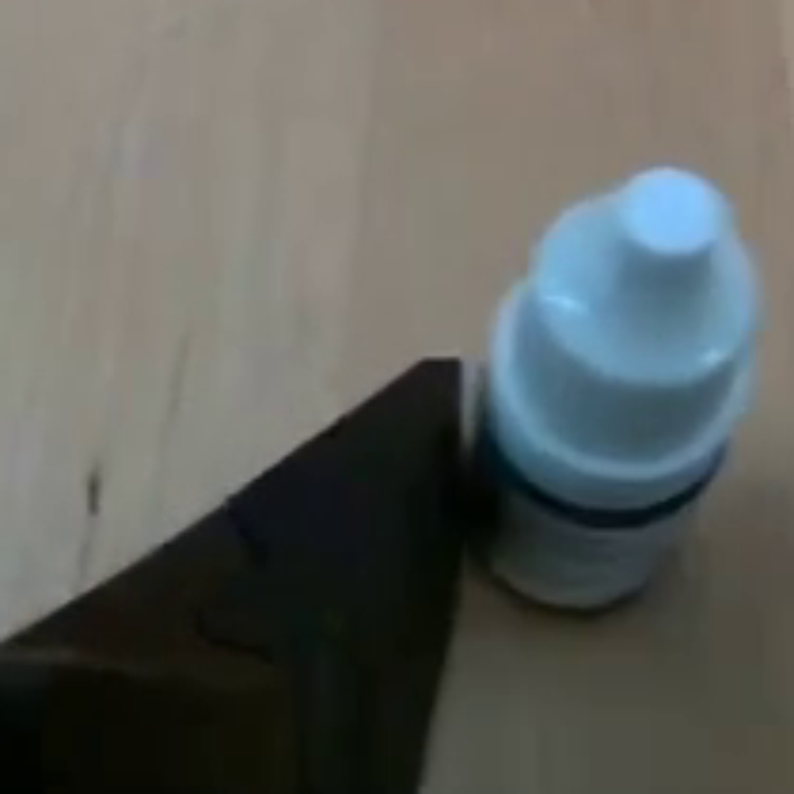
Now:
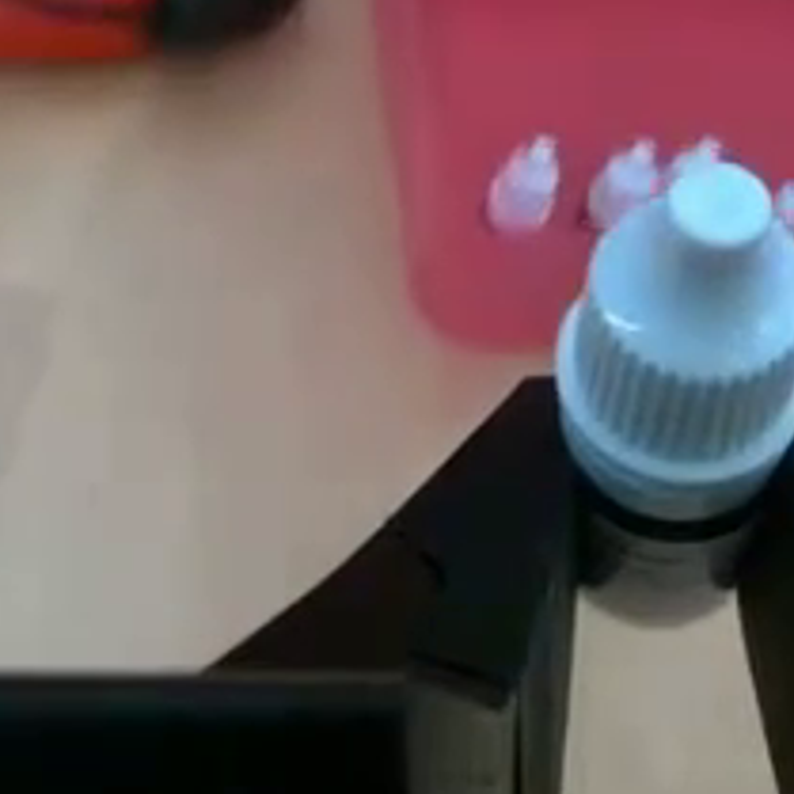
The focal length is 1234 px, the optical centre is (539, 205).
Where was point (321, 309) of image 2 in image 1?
out of view
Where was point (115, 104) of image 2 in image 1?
out of view
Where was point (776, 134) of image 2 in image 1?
out of view
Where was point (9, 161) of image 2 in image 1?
out of view
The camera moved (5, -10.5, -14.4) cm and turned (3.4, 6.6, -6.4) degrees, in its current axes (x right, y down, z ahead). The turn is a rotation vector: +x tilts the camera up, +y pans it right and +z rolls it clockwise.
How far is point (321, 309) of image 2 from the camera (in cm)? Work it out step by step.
Same point in image 1: out of view, so can't triangulate
Depth ≈ 33.8 cm
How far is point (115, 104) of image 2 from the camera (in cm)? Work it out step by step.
Same point in image 1: out of view, so can't triangulate
Depth ≈ 36.1 cm
